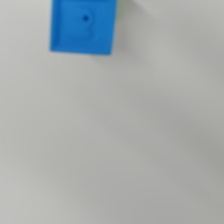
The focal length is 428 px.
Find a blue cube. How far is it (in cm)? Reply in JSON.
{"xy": [83, 19], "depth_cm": 35.7}
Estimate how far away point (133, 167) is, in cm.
51.3
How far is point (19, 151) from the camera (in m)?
0.506
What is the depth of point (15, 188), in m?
0.520
